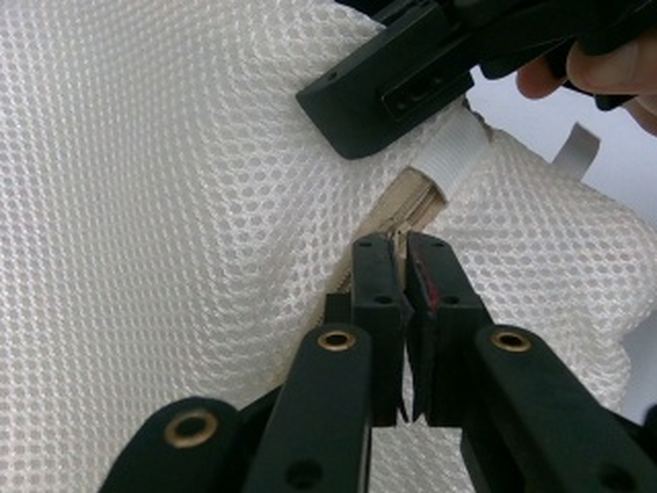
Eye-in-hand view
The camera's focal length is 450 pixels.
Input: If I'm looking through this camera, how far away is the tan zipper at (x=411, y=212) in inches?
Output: The depth is 5.2 in.
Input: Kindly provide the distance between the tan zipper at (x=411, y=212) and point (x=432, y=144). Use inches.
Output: Looks like 0.8 in.
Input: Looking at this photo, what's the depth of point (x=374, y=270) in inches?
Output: Close to 3.5 in.
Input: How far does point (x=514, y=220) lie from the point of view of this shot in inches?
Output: Maybe 4.8 in.
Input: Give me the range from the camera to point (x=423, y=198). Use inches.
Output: Approximately 5.1 in.
